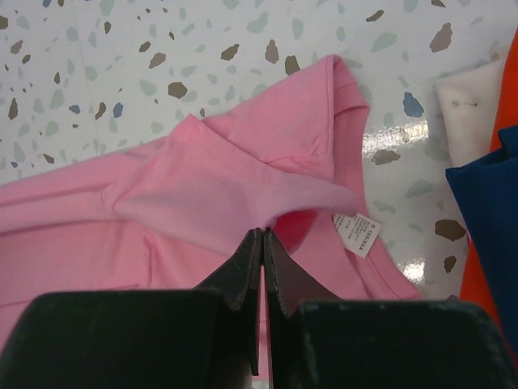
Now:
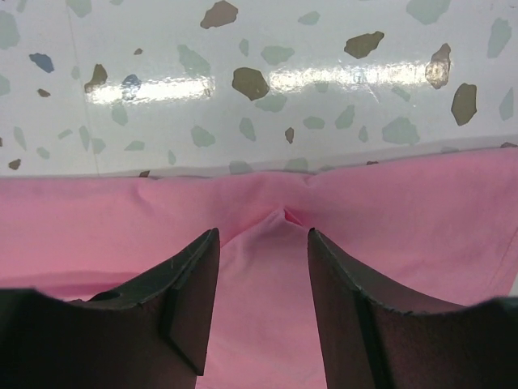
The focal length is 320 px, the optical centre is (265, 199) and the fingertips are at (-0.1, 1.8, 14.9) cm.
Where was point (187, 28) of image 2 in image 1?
[143, 71]
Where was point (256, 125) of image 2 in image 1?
[184, 112]
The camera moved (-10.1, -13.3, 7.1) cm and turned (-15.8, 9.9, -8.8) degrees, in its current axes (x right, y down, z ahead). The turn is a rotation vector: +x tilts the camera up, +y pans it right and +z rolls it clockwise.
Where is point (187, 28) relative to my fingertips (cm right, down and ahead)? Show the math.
Match in image 1: (143, 71)
Lens distortion: small
Without the rotation = (143, 71) rotated by (15.8, -9.9, 8.8) degrees = (79, -96)
Disparity in y = -96 - 28 = -124 px
Pixels from centre = -96 - 199 = -295 px
Depth = (focal length × move down - pixels from centre × move ahead) / disparity = (320 × (-13.3) - (-295) × 7.1) / (-124) = (-4256 - (-2094.5)) / (-124) = -2161.5 / (-124) = 17.4 cm
Right of the camera ≈ -4.3 cm
Down from the camera ≈ -9.4 cm
Offset = (right, down, depth) - fingertips = (-4.3, -9.4, 17.4) - (-0.1, 1.8, 14.9) = (-4.2, -11.2, 2.5) cm
Is that point where the fingertips would close? no
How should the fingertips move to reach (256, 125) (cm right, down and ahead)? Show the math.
Match in image 1: (184, 112)
Lens distortion: small
Without the rotation = (184, 112) rotated by (15.8, -9.9, 8.8) degrees = (131, -22)
Disparity in y = -22 - 125 = -147 px
Pixels from centre = -22 - 199 = -221 px
Depth = (focal length × move down - pixels from centre × move ahead) / disparity = (320 × (-13.3) - (-221) × 7.1) / (-147) = (-4256 - (-1569.1)) / (-147) = -2686.9 / (-147) = 18.3 cm
Right of the camera = (x - centre x) × depth / focal length = (256 - 265) × 18.3 / 320 = -0.5 cm
Down from the camera = (y - centre y) × depth / focal length = (125 - 199) × 18.3 / 320 = -4.2 cm
Offset = (right, down, depth) - fingertips = (-0.5, -4.2, 18.3) - (-0.1, 1.8, 14.9) = (-0.4, -6.0, 3.4) cm
Is that point where the fingertips would close? no
